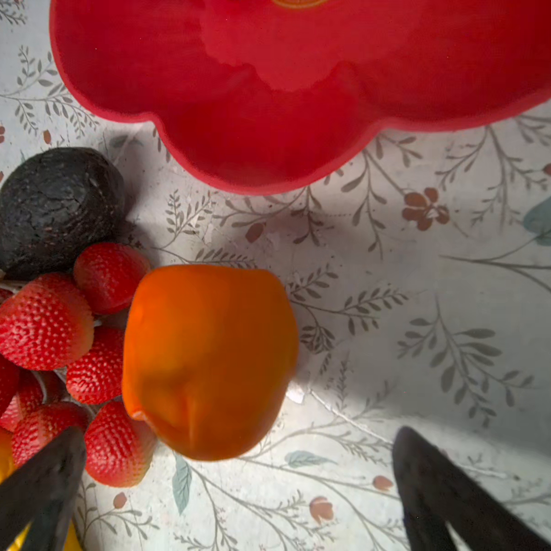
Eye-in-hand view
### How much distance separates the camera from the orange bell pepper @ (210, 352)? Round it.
10 centimeters

